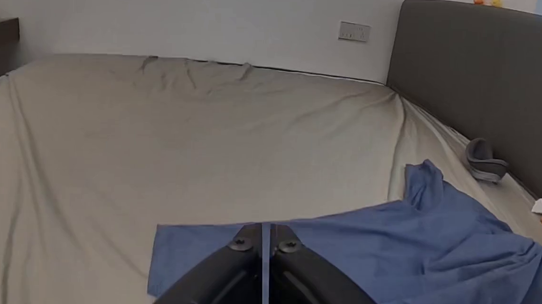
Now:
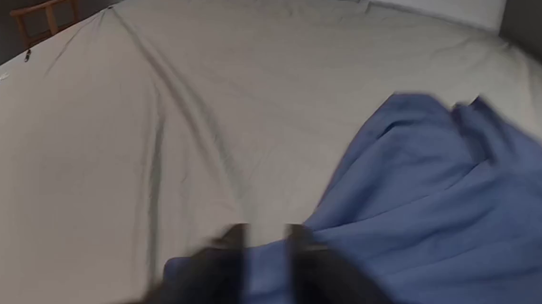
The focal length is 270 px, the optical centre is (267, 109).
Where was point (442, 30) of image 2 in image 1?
[318, 90]
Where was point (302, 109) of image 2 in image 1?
[129, 200]
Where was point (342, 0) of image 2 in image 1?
[223, 66]
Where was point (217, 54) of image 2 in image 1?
[77, 139]
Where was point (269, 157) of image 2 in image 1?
[89, 248]
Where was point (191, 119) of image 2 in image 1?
[39, 209]
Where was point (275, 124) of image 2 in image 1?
[102, 216]
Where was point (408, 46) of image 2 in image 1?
[269, 116]
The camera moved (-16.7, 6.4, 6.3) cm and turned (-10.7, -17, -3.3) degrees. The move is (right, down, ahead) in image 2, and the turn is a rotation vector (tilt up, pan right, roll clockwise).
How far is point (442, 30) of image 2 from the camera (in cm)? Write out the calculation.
In image 1: (318, 90)
Lens distortion: too large to triangulate
Estimated depth ≈ 92.1 cm
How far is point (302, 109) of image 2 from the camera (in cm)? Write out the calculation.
In image 1: (129, 200)
Lens distortion: too large to triangulate
Estimated depth ≈ 42.9 cm
